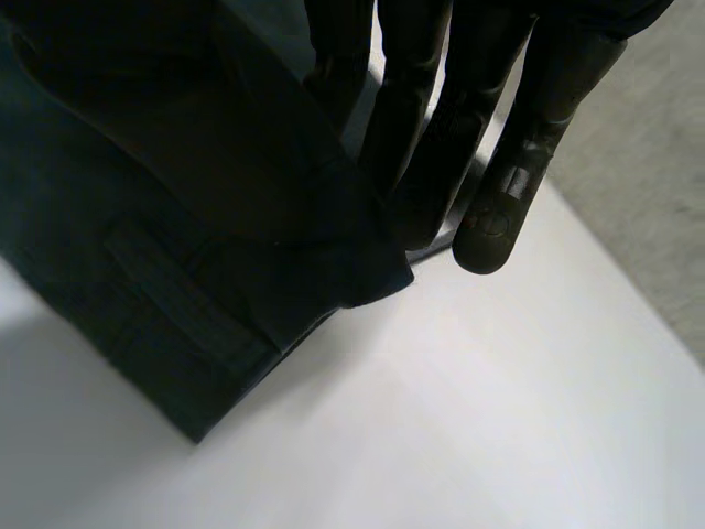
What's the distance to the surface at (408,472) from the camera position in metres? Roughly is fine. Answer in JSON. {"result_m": 0.20}
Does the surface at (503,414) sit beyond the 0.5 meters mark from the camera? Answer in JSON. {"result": false}
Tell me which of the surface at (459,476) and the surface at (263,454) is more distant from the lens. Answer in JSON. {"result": "surface at (459,476)"}
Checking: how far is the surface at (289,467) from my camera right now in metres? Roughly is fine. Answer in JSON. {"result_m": 0.17}
